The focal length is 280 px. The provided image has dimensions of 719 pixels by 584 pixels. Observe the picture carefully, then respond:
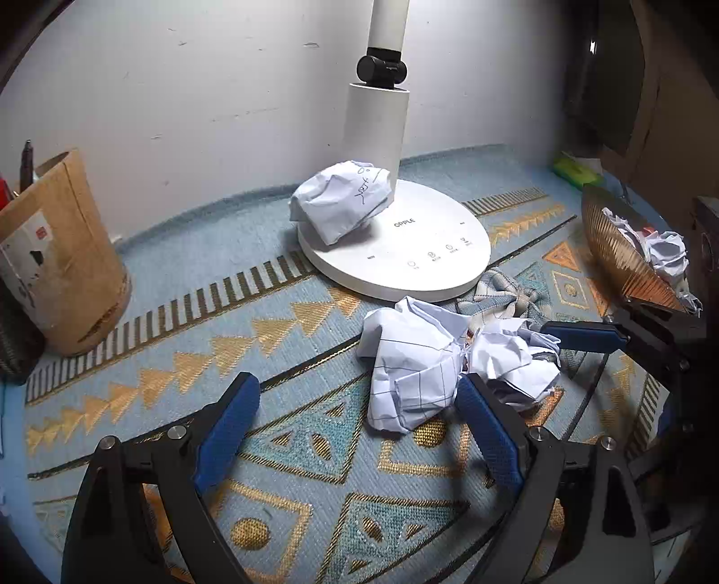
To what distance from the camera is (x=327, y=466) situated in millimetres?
108

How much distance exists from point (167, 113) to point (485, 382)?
27.0cm

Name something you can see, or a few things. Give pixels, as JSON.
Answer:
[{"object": "ribbed golden bowl", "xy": [625, 265]}]

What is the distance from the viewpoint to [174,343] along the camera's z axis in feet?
0.46

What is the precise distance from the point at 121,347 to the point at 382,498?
0.584 ft

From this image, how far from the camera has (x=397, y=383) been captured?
111 mm

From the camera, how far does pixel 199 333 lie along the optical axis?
14.7 centimetres

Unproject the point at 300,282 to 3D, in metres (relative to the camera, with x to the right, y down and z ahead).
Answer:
(-0.037, -0.012, 0.181)

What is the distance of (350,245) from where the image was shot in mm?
183

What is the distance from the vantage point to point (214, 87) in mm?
143

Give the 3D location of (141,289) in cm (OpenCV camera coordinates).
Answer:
(-16.4, -0.8, 16.4)

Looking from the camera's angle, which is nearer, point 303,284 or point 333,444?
point 333,444

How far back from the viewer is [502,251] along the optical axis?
229 mm

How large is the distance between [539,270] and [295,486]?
0.841 feet

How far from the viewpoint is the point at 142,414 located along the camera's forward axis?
0.11 metres

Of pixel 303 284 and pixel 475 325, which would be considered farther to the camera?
pixel 303 284

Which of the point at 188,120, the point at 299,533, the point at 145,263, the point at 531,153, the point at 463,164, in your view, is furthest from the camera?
the point at 531,153

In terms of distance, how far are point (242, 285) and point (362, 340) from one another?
0.307 feet
